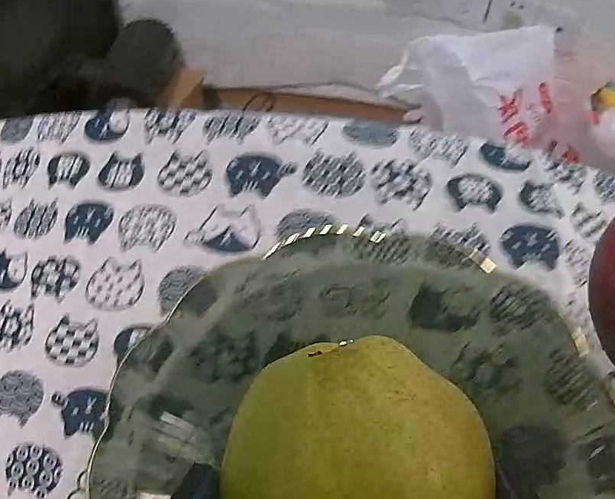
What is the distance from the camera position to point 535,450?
0.672ft

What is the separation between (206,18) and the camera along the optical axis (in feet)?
2.64

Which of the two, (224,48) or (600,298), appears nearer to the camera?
(600,298)

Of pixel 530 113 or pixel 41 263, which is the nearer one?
pixel 41 263

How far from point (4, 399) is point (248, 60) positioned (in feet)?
2.57

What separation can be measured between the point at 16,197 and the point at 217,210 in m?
0.18

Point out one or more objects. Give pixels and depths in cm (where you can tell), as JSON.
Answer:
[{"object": "glass plate", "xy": [141, 382]}, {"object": "cat-print tablecloth", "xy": [48, 259], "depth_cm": 30.6}]

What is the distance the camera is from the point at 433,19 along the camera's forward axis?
0.74m

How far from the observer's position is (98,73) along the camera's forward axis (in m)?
0.70

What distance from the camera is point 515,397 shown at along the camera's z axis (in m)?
0.23

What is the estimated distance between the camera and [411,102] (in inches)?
29.45

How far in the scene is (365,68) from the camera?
851 mm

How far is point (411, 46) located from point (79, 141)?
0.52 meters

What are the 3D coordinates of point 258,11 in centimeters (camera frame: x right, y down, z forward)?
(-9.6, -44.1, 78.7)

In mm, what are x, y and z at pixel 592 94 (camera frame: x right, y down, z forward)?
(452, -280, 650)

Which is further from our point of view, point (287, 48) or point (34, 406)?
point (287, 48)

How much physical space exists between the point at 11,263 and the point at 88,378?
120mm

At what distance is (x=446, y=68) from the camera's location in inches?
26.16
